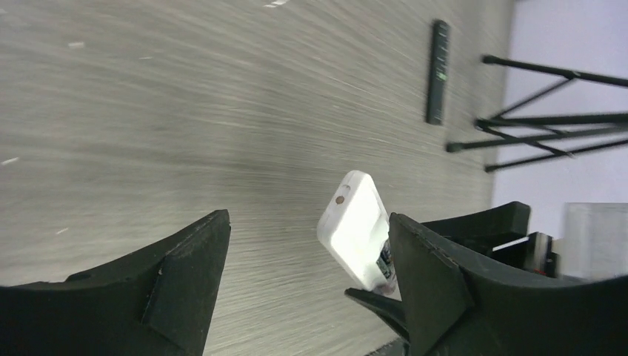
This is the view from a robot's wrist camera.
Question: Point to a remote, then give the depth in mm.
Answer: <355, 222>, 184 millimetres

